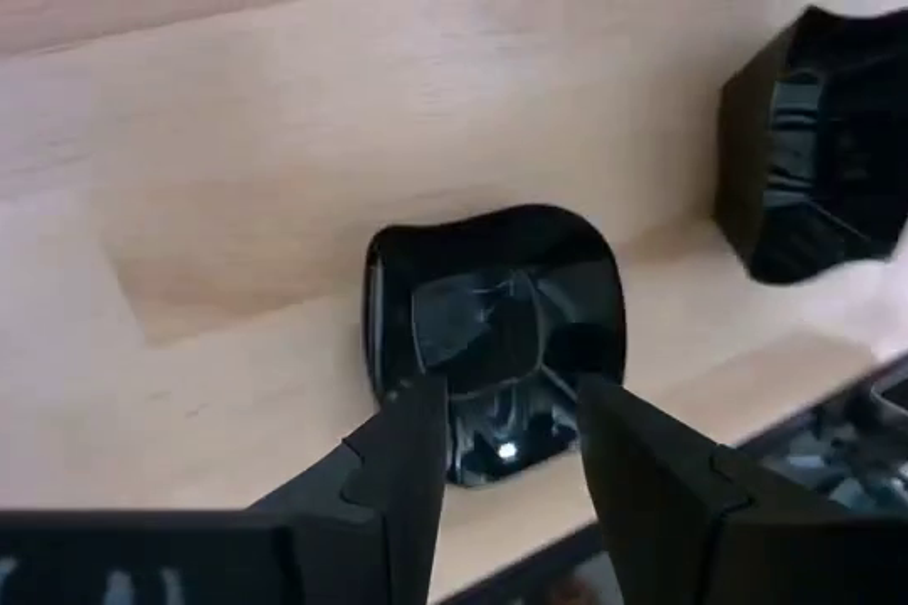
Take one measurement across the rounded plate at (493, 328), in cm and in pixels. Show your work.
Actual size ≈ 7.8 cm
Edges: (366, 367), (625, 325)
Apparent size = √((625 - 366)² + (367 - 325)²) = 262 px
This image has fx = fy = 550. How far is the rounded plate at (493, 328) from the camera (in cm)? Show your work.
Distance = focal length × actual size / apparent size = 550 × 7.8 / 262 = 16.4 cm
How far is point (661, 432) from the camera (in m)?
0.079
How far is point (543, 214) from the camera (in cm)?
15.4
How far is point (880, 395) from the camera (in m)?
0.287
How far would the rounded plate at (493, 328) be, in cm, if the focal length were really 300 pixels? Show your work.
Distance = focal length × actual size / apparent size = 300 × 7.8 / 262 = 8.9 cm
